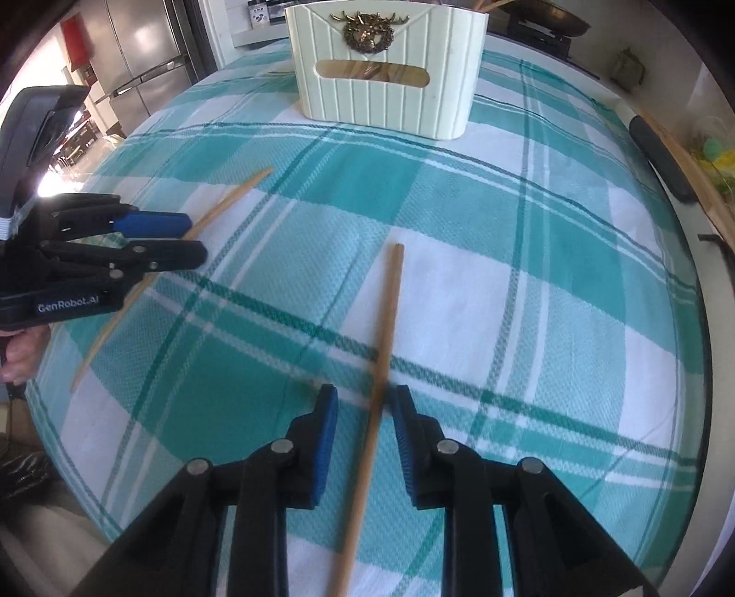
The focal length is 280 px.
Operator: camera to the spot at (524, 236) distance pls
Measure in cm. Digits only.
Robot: 16
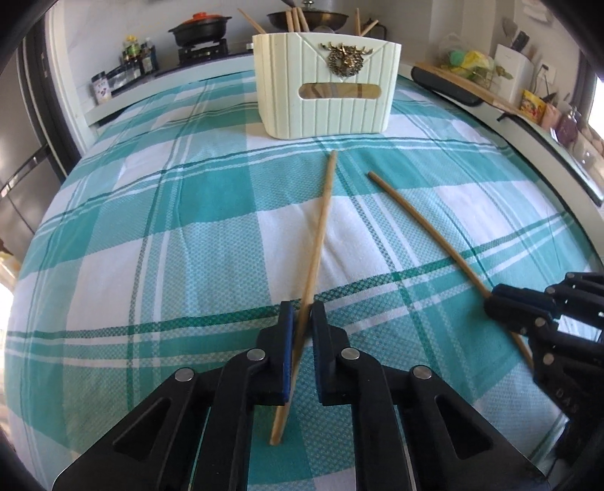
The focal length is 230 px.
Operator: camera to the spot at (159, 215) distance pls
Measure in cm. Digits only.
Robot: 17
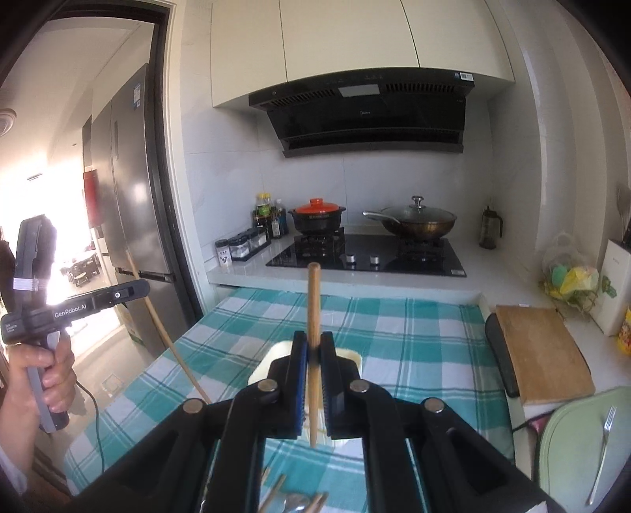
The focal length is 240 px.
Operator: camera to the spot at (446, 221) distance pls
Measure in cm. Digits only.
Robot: 76
